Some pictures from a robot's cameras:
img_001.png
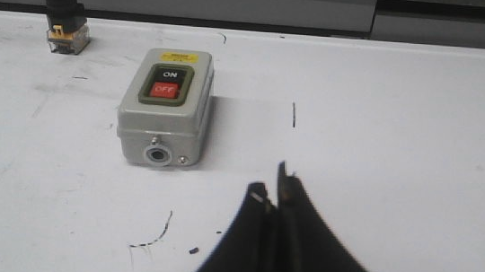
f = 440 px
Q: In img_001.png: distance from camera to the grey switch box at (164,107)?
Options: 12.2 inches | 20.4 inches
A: 12.2 inches
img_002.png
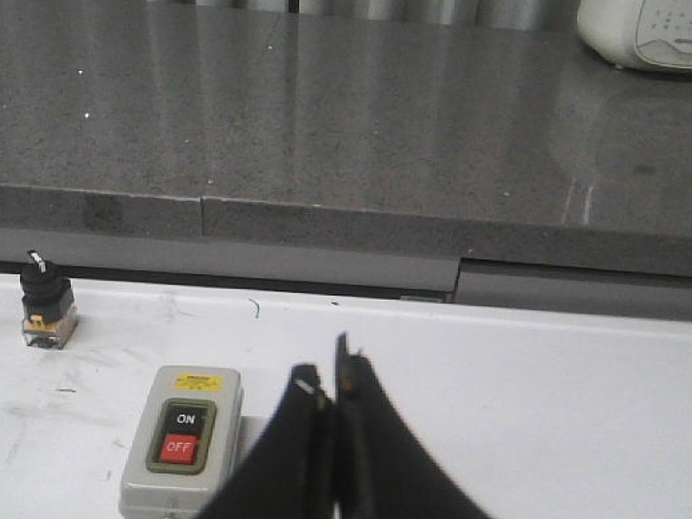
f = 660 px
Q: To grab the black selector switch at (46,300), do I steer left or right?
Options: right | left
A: left
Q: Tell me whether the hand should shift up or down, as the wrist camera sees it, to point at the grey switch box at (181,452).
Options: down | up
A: down
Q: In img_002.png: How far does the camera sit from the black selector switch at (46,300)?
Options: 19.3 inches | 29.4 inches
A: 19.3 inches
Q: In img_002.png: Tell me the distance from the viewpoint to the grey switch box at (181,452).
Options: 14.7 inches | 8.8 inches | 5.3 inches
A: 14.7 inches
